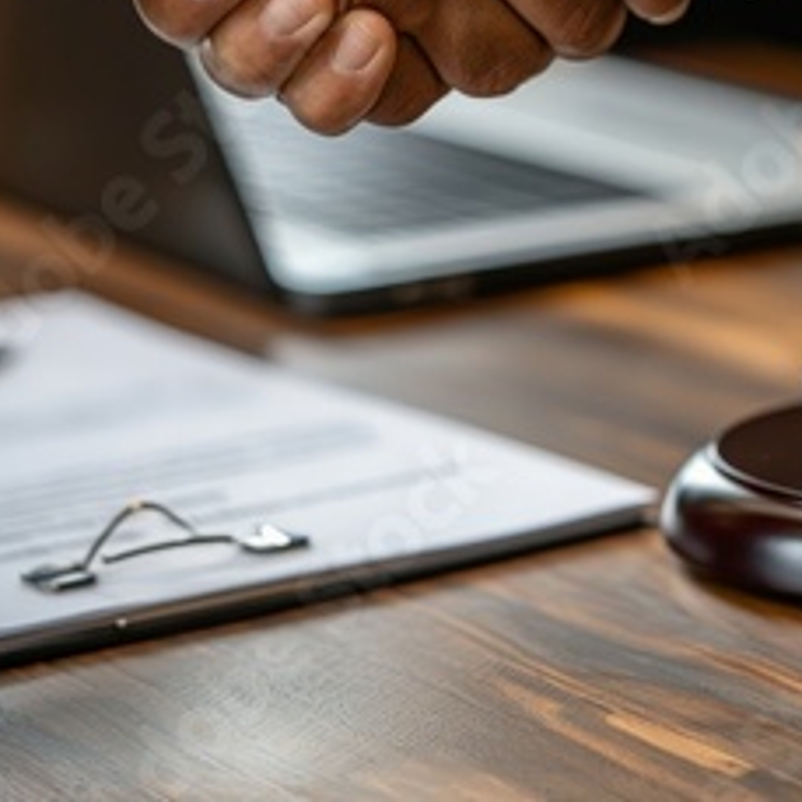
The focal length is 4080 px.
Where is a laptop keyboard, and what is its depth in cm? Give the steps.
Pixel: (390, 176)
Opposite edges: (229, 155), (628, 190)
Span in pixels = √((628 - 229)² + (190 - 155)²) = 401 px
True span ≈ 12.0 cm
Distance = focal length · true span / span in pixels = 4080 · 12.0 / 401 = 122.1 cm
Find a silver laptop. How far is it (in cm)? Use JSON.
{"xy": [372, 180], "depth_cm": 122.8}
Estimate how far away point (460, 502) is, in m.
0.936
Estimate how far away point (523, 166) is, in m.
1.238
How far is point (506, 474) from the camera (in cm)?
95.4
